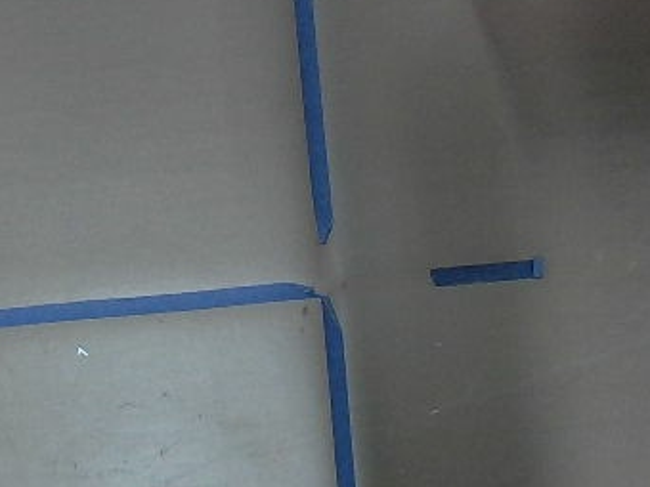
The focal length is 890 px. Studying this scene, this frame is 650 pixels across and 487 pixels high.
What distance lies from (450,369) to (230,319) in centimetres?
12.4

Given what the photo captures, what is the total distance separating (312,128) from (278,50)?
4.5cm

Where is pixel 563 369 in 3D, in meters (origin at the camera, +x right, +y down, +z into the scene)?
(0.130, 0.069, 0.485)

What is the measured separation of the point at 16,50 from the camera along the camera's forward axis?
480 millimetres

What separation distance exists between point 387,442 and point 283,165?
0.163 m

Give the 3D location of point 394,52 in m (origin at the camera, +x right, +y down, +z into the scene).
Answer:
(0.037, -0.102, 0.481)

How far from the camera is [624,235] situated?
0.484 meters

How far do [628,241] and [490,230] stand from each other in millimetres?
75

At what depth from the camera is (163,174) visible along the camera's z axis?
1.581 ft

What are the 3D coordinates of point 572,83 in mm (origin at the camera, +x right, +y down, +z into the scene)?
(132, -85, 482)

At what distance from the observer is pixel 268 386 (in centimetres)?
48.5

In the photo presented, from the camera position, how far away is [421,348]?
0.485m

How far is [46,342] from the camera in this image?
19.03 inches

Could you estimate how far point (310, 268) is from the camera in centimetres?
48.3

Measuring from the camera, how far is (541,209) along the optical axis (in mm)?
483

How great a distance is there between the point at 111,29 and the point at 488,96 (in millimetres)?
205

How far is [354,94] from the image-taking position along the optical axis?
1.579 ft

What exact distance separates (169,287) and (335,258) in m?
0.092
